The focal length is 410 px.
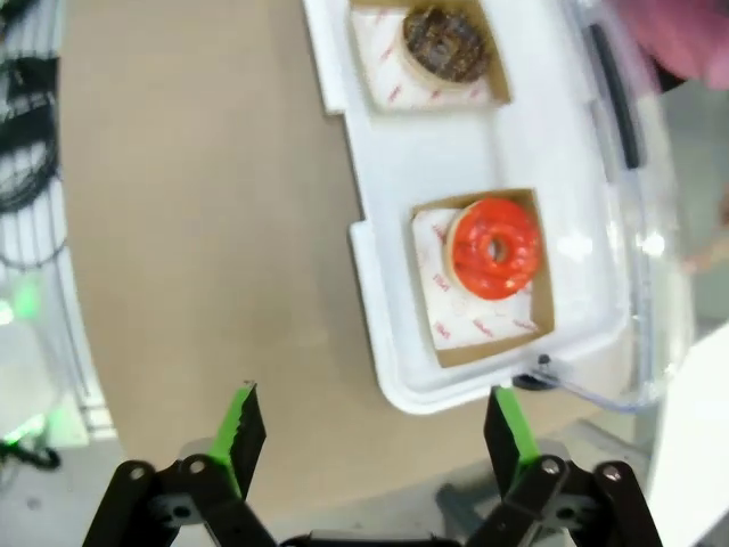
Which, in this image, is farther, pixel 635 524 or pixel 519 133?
pixel 519 133

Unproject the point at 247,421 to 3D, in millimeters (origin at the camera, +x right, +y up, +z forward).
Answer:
(-36, -43, 121)

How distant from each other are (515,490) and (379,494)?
0.356m

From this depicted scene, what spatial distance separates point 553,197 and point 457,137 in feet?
0.413

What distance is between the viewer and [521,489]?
3.17 inches

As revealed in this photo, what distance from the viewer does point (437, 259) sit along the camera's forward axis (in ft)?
1.238

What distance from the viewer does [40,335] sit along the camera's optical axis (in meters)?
0.408

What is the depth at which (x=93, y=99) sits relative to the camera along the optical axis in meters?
0.301

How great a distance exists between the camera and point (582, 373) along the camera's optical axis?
0.440 meters

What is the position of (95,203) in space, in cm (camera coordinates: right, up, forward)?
(-24.1, 7.1, 31.0)

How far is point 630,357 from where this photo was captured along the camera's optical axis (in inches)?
18.13

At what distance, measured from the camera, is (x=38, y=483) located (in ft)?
2.828

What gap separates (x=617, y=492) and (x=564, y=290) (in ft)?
1.241

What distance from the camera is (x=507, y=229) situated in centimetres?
35.4

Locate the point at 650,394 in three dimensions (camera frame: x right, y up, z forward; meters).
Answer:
(0.198, -0.077, 0.230)

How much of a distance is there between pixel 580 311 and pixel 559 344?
52mm

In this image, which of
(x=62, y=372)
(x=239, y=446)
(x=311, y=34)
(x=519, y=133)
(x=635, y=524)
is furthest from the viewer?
(x=62, y=372)

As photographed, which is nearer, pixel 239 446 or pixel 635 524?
pixel 635 524

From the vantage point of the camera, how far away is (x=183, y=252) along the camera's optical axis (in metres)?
0.333

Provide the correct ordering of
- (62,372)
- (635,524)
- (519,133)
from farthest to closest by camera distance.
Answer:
(62,372) > (519,133) > (635,524)

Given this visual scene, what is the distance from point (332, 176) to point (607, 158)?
0.310m

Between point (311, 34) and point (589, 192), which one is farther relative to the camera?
point (589, 192)

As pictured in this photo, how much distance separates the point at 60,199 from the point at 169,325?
0.901ft
